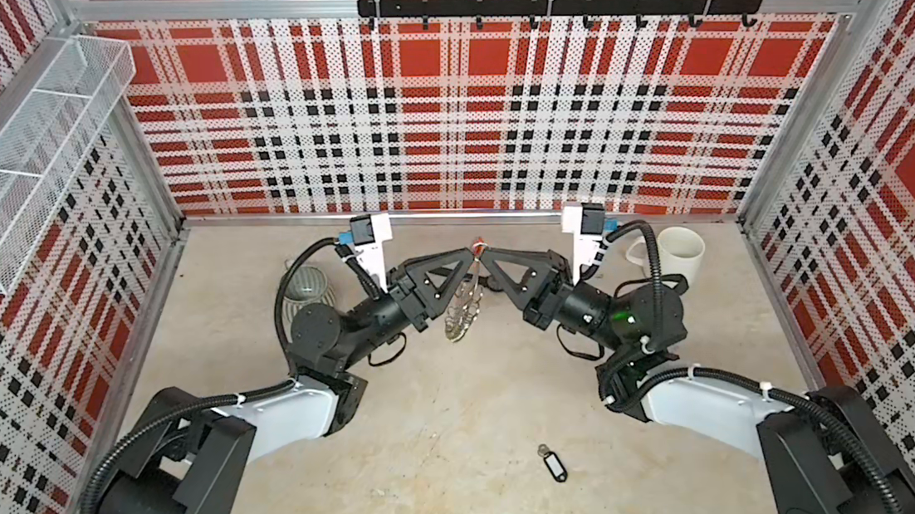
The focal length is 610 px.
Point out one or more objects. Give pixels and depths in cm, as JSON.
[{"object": "black key fob", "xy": [550, 459], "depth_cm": 90.9}, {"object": "white wire mesh basket", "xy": [78, 95], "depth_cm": 82.2}]
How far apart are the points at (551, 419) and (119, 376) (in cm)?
75.1
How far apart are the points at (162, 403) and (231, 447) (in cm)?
7.5
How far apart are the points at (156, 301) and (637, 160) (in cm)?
97.2
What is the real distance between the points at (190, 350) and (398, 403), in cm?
38.2
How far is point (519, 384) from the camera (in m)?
1.01
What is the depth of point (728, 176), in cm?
121.7
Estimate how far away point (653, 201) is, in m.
1.27
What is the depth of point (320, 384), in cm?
67.8
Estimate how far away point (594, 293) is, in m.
0.71
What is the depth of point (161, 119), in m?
1.11
